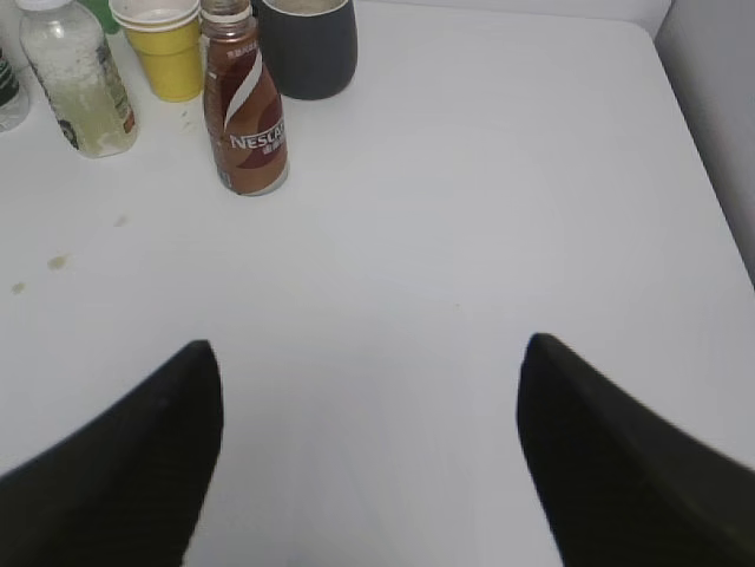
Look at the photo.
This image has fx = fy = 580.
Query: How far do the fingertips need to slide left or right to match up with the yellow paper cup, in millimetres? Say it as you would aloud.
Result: left by one hundred fifty-nine millimetres
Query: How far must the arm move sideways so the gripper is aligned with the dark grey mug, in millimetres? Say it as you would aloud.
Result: left by forty-seven millimetres
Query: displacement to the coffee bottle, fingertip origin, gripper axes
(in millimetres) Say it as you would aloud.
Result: left by eighty-two millimetres, then up by three millimetres, then forward by three hundred one millimetres
